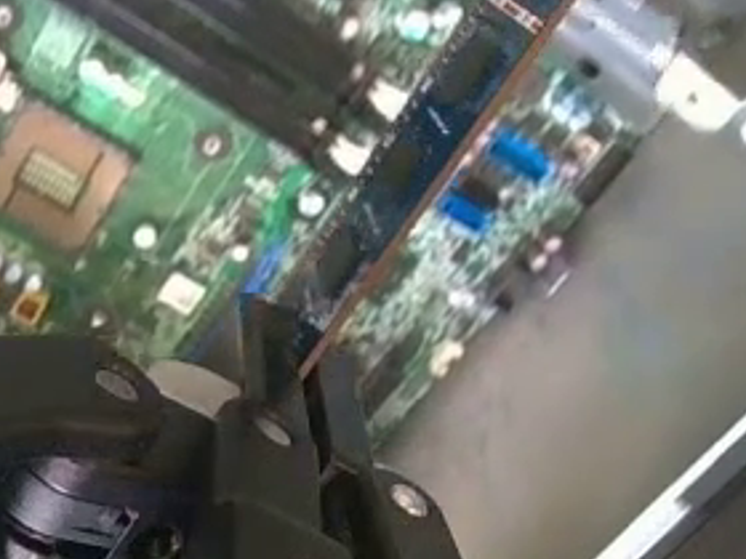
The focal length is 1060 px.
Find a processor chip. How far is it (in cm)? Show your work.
Location: (59, 174)
Edge pixels: (2, 146), (107, 209)
Apparent span = √((107 − 2)² + (209 − 146)²) = 122 px
Physical span ≈ 3.9 cm
Depth = focal length × physical span / apparent span = 1060 × 3.9 / 122 = 33.9 cm
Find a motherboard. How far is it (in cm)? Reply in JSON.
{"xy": [46, 107], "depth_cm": 33.2}
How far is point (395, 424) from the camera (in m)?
0.405
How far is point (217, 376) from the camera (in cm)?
13.6
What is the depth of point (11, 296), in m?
0.368
